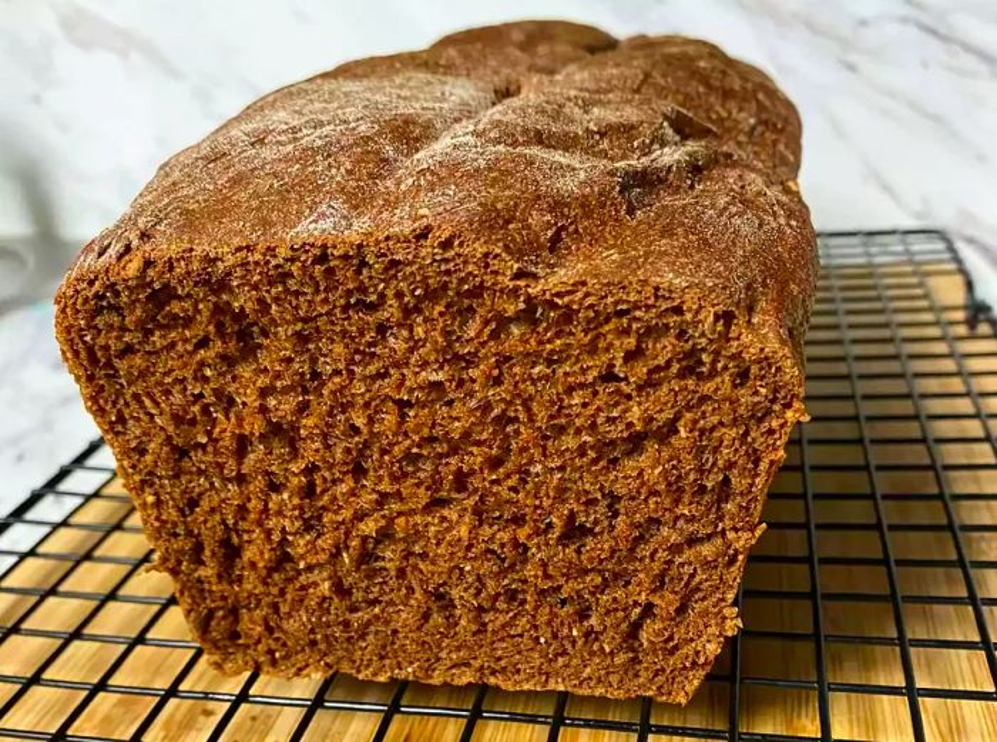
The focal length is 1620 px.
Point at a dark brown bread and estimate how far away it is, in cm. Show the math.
Position in the image: (462, 359)
Opposite edges: (126, 479), (809, 234)
Size in pixels = sqrt((809 - 126)**2 + (479 - 234)**2) = 726 px
Physical size ~ 11.3 cm
Depth = focal length * physical size / size in pixels = 1620 * 11.3 / 726 = 25.2 cm
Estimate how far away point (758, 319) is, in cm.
23.2
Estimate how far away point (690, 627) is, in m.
0.26
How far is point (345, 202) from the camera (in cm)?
24.2
